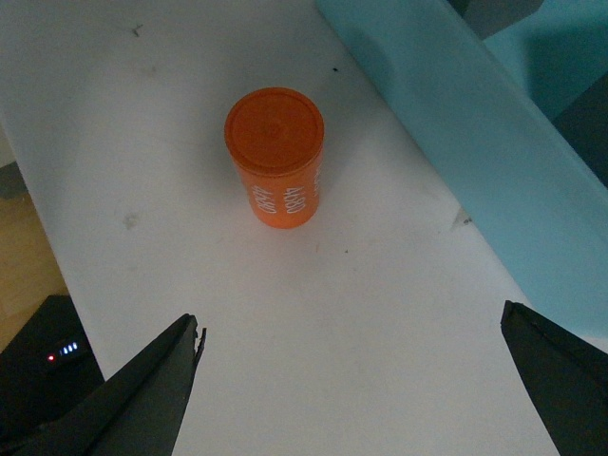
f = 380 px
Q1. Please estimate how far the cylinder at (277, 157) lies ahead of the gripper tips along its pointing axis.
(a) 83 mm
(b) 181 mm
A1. (a)

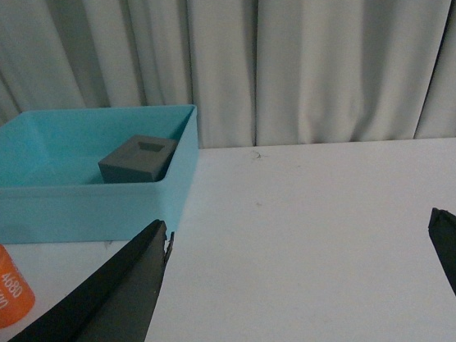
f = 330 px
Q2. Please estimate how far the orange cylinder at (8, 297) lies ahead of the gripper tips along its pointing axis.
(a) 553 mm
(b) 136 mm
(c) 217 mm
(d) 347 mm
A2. (b)

